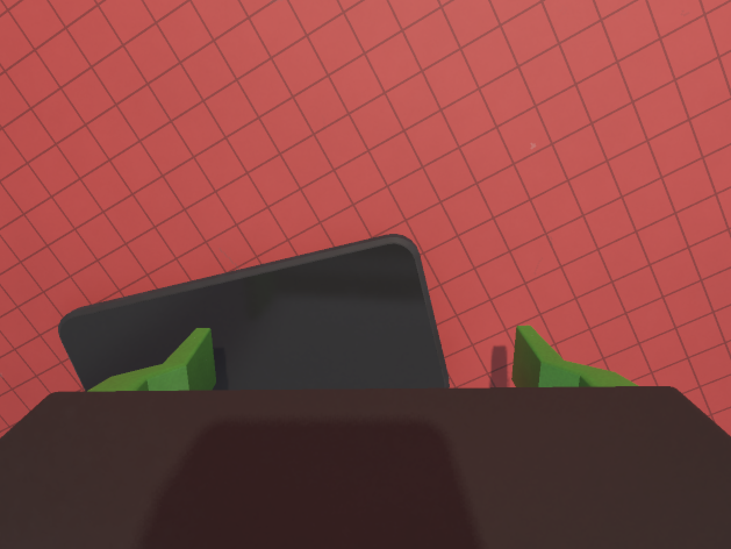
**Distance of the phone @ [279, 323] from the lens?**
It's roughly 18.9 centimetres from the lens.

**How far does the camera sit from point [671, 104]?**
Close to 16.4 centimetres.

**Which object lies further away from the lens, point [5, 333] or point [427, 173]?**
Point [5, 333] sits farther back.

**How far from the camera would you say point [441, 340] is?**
The depth is 19.6 centimetres.

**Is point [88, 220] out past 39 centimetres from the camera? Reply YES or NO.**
NO

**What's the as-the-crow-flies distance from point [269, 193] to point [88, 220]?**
Estimated: 6.9 centimetres.

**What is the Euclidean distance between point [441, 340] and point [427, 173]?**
About 6.3 centimetres, straight-line.

